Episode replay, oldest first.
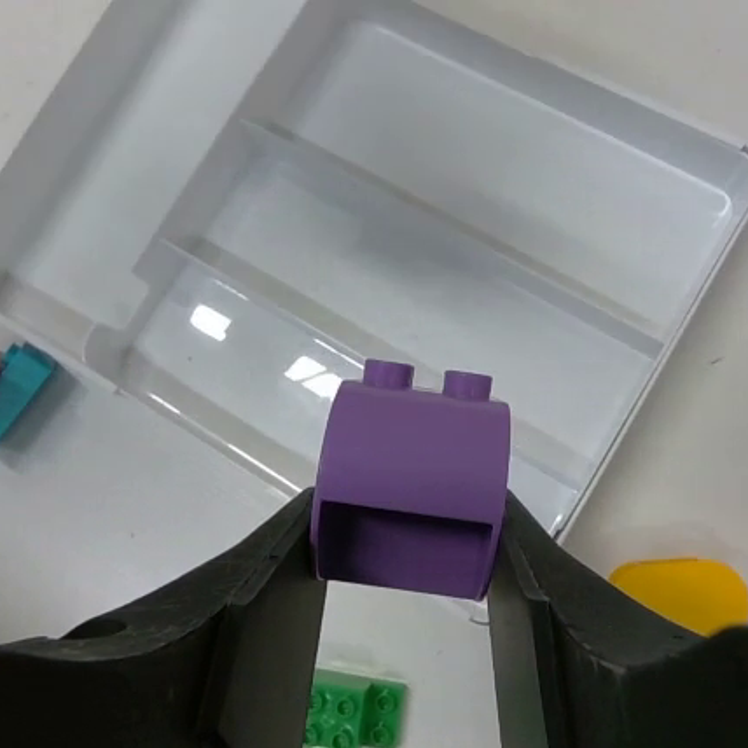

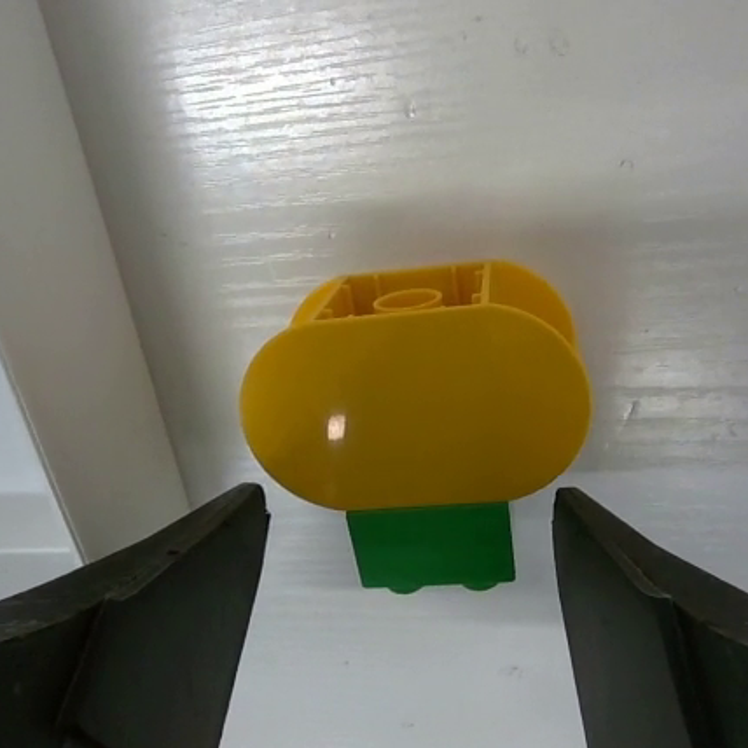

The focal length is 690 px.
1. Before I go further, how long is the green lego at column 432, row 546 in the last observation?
About 3.1 cm
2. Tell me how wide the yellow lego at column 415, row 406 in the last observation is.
About 6.0 cm
